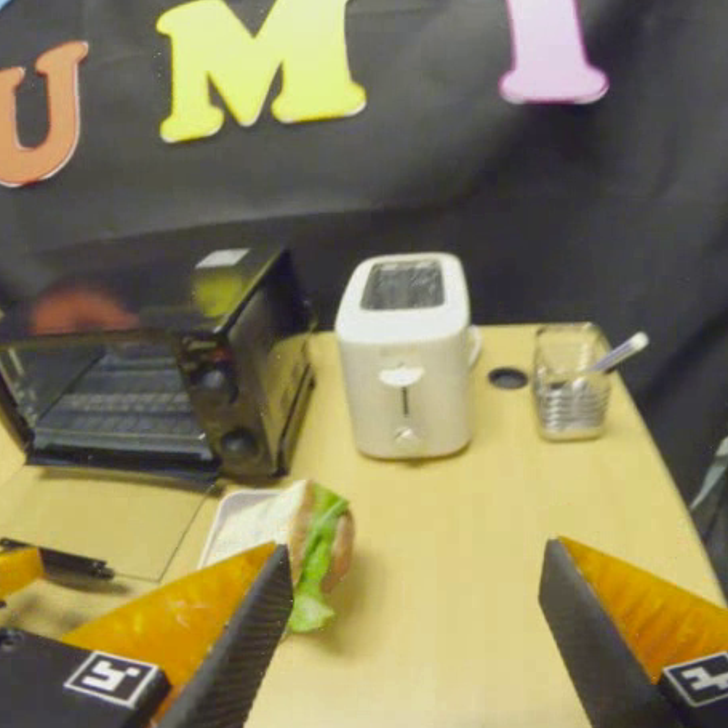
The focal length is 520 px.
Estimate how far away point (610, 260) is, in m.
0.773
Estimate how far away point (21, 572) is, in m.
0.270
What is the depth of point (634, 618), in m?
0.095
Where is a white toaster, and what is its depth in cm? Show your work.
Pixel: (405, 317)
Edges: (342, 364), (477, 347)
Size in the image = √((477 - 342)² + (364 - 347)²) = 136 px
Physical size ≈ 12.2 cm
Distance from the camera = focal length × physical size / size in the image = 520 × 12.2 / 136 = 46.6 cm
